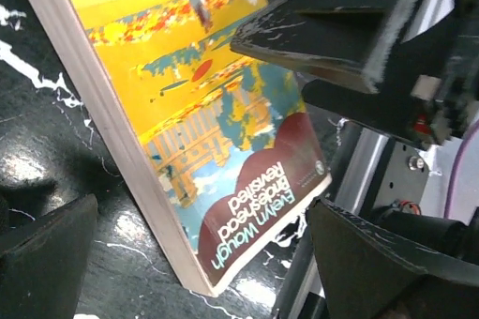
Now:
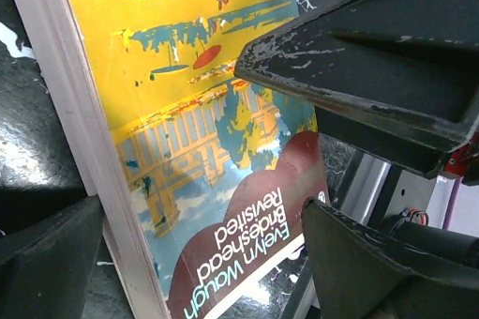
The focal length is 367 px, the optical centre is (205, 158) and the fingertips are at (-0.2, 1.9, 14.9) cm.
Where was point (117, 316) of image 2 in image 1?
[126, 289]
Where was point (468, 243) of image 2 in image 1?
[447, 225]
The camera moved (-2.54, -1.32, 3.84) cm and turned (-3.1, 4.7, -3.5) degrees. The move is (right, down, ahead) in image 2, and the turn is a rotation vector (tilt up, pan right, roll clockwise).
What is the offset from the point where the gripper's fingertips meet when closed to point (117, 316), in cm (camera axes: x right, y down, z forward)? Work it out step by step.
In image 1: (126, 289)
Lens distortion: small
Corrected for the turn = (126, 289) rotated by (3.1, -4.7, 3.5) degrees = (88, 264)
Shift in y = 264 - 316 = -52 px
Pixels from centre = 264 - 158 = 106 px
Depth = (focal length * move down - pixels from centre * move ahead) / shift = (367 * (-1.32) - 106 * 3.84) / (-52) = (-484.44 - 407.04) / (-52) = -891.48 / (-52) = 17.1 cm
Right of the camera = (x - centre x) * depth / focal length = (117 - 205) * 17.1 / 367 = -4.1 cm
Down from the camera = (y - centre y) * depth / focal length = (316 - 158) * 17.1 / 367 = 7.4 cm
Offset = (right, down, depth) - fingertips = (-4.1, 7.4, 17.1) - (-0.2, 1.9, 14.9) = (-3.9, 5.5, 2.2) cm
Would the fingertips close on that exact spot? no
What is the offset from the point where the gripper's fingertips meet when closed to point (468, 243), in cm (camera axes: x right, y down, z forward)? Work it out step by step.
In image 1: (447, 225)
Lens distortion: small
Corrected for the turn = (447, 225) rotated by (3.1, -4.7, 3.5) degrees = (400, 215)
Shift in x = 400 - 468 = -68 px
Pixels from centre = 400 - 205 = 195 px
Depth = (focal length * move right - pixels from centre * move ahead) / shift = (367 * (-2.54) - 195 * 3.84) / (-68) = (-932.18 - 748.8) / (-68) = -1680.98 / (-68) = 24.7 cm
Right of the camera: about 17.9 cm
Down from the camera: about 5.8 cm
Offset = (right, down, depth) - fingertips = (17.9, 5.8, 24.7) - (-0.2, 1.9, 14.9) = (18.1, 3.9, 9.8) cm
Would the fingertips close on that exact spot? no
